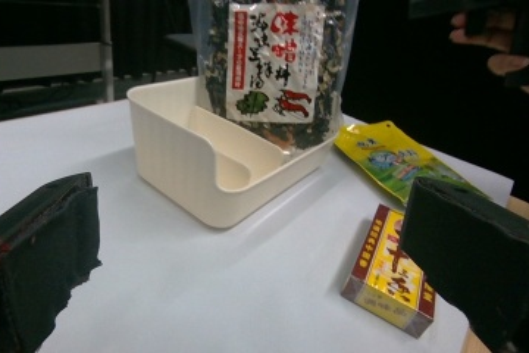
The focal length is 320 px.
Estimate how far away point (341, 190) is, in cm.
38.0
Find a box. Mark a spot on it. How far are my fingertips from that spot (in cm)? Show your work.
Where the fingertips would meet: pixel (246, 198), depth ~ 11.4 cm
Box: pixel (210, 165), depth ~ 24.7 cm
Forward = object depth - fingertip depth = 24.7 - 11.4 = 13.3 cm
Right of the fingertips ~ -1.6 cm
Down from the fingertips ~ -1.6 cm
Total distance = sqrt(forward**2 + right**2 + down**2) = sqrt(13.3**2 + (-1.6)**2 + (-1.6)**2) = 13.5 cm
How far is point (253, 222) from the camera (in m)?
0.309
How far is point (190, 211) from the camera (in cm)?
29.7
